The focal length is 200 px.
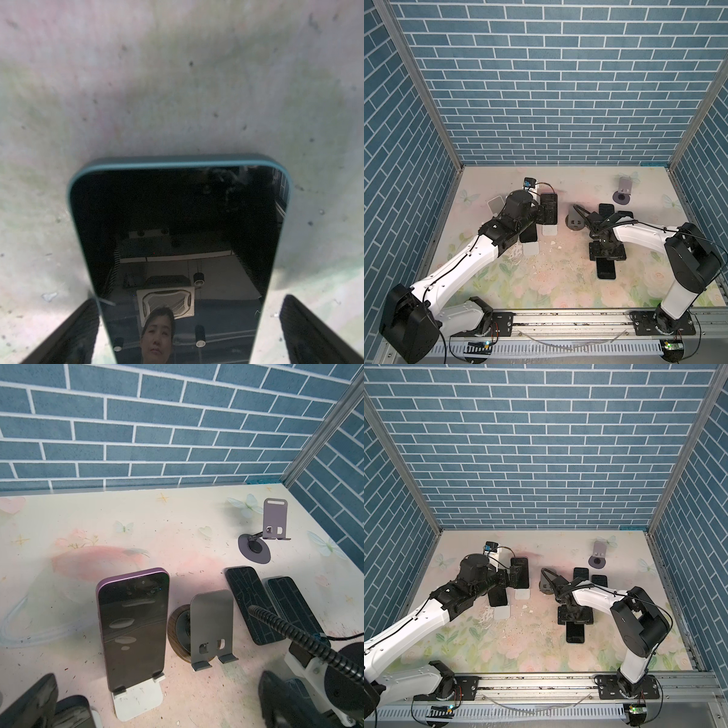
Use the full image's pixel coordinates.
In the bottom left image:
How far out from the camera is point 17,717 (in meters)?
0.058

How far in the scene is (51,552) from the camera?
34.4 cm

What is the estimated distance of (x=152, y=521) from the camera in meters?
0.462

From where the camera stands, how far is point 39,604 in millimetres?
289

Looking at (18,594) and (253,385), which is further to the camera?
(253,385)

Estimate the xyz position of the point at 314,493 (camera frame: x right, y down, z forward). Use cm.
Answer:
(41.0, -15.1, 71.3)

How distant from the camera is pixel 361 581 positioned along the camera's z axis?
22.45 inches

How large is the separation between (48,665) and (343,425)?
847 millimetres

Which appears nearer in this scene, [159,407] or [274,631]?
[274,631]

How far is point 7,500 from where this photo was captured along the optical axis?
14.78 inches

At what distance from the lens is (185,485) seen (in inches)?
24.03

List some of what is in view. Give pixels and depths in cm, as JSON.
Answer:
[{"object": "purple phone", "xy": [135, 625], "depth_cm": 19.8}]

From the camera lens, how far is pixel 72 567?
1.115ft

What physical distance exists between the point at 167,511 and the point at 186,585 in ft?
0.608

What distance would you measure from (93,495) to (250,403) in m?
0.404

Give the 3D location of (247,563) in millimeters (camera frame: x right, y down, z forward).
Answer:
(144, 39, 482)

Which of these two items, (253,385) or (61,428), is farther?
(253,385)

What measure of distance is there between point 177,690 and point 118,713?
87mm
